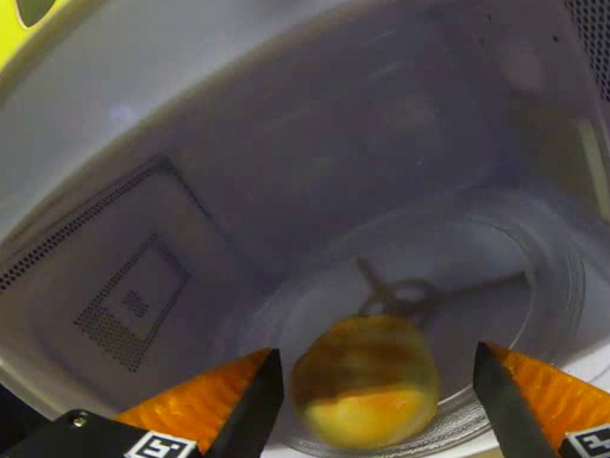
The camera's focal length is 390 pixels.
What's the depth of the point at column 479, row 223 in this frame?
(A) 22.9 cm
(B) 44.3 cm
A
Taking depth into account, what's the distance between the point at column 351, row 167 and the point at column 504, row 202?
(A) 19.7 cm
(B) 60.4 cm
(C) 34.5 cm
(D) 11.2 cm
D
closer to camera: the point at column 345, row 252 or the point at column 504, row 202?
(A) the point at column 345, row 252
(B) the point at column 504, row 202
B
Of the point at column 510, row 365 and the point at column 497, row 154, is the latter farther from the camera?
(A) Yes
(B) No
A
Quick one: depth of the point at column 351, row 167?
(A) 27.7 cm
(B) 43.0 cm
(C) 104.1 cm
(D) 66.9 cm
A
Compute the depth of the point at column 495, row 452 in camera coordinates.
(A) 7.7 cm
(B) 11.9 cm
B
